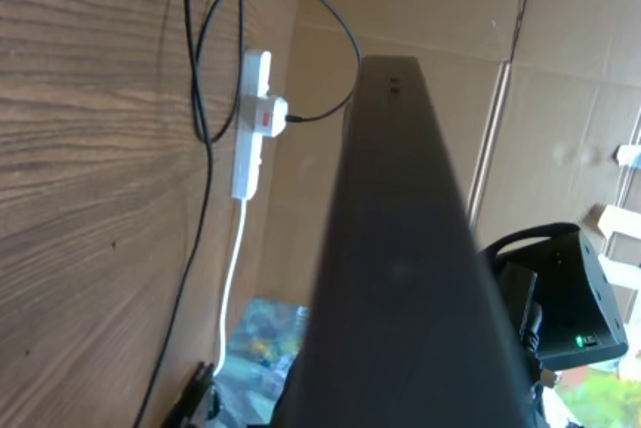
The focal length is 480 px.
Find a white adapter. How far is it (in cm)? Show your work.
Location: (262, 108)
Opposite edges: (255, 191), (268, 53)
Size in pixels = √((268 − 255)² + (191 − 53)²) = 139 px
Real size ≈ 20.0 cm
Distance from the camera = focal length × real size ÷ size in pixels = 480 × 20.0 ÷ 139 = 69.1 cm
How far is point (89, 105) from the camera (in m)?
0.28
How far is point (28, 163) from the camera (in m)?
0.24
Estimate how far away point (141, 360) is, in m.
0.44
